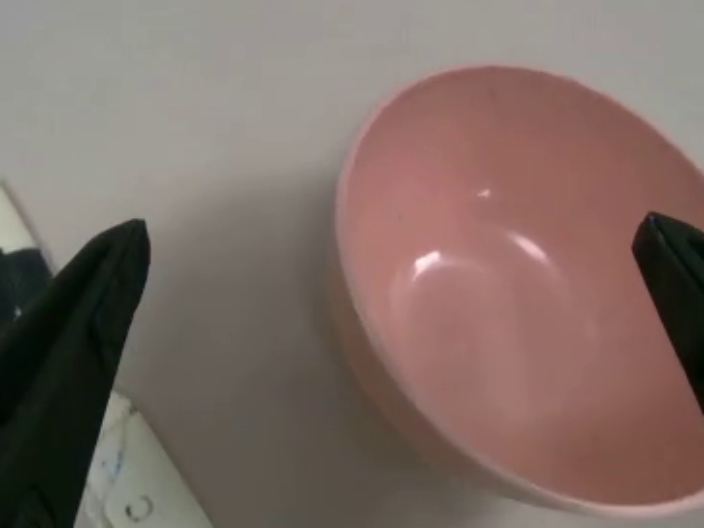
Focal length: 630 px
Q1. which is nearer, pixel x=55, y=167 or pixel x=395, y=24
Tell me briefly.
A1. Pixel x=55, y=167 is closer.

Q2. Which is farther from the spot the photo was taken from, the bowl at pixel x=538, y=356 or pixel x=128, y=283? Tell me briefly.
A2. That would be the bowl at pixel x=538, y=356.

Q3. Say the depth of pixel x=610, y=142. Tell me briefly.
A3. 22.9 centimetres.

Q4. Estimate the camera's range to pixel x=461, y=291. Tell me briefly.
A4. That's 24.9 centimetres.

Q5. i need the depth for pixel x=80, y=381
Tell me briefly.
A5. Its depth is about 9.4 centimetres.

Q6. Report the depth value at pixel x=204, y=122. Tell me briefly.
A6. It's about 26.6 centimetres away.

